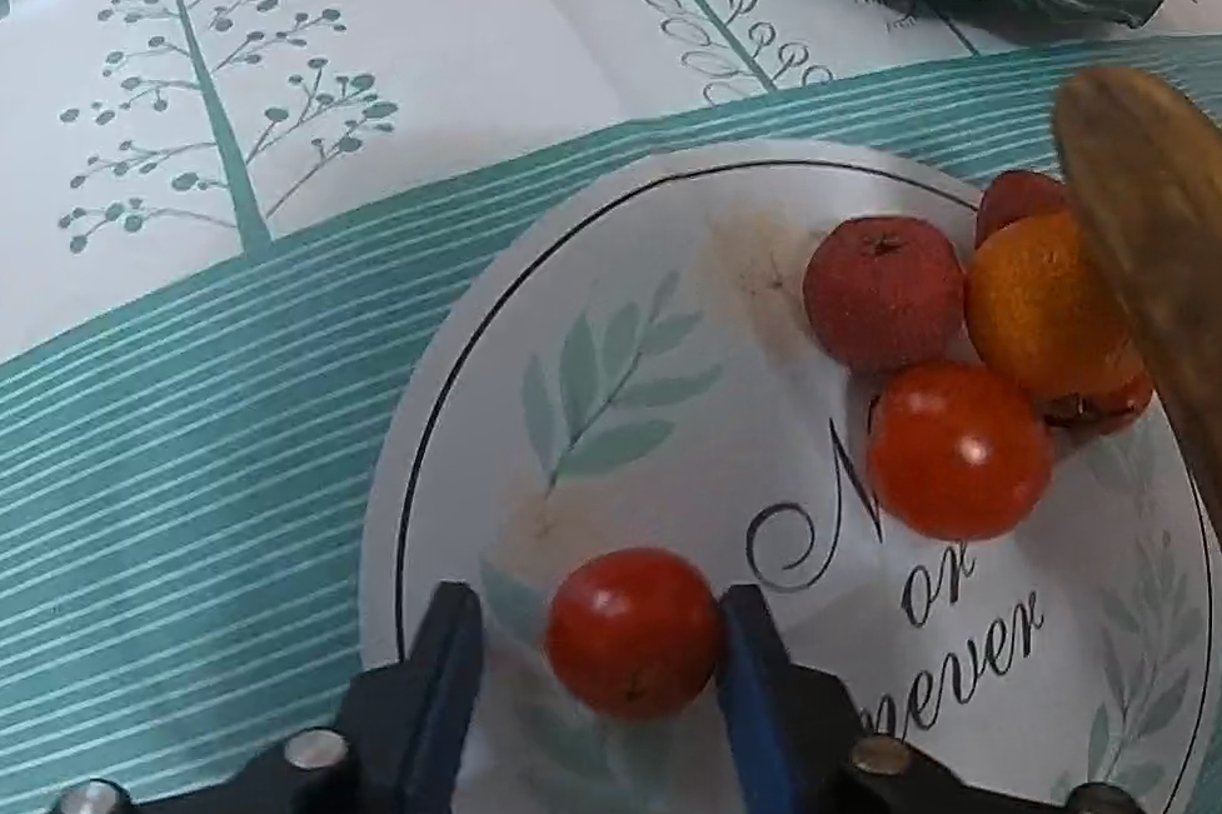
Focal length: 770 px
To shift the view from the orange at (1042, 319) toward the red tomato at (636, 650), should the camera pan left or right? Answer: left
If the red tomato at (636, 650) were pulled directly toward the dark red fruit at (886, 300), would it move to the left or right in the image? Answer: right
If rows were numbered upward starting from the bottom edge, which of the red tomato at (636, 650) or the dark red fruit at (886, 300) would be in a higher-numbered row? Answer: the dark red fruit
